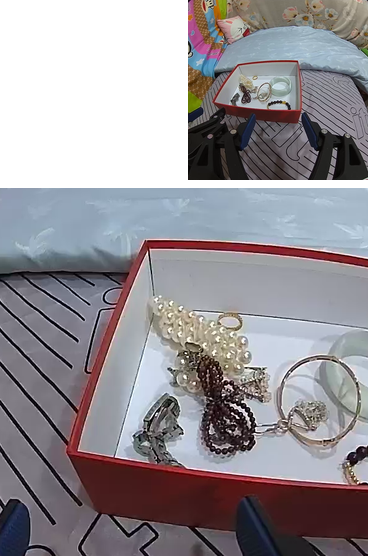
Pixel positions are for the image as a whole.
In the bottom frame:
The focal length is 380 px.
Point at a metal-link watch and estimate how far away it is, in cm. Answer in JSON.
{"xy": [159, 427], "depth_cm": 22.3}
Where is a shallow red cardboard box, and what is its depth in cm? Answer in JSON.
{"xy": [290, 505], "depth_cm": 14.8}
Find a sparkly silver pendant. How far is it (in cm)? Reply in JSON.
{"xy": [308, 411], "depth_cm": 22.7}
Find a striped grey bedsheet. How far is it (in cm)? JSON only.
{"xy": [19, 397], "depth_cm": 26.3}
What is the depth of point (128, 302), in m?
0.23
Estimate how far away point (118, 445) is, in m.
0.23
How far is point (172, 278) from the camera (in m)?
0.28
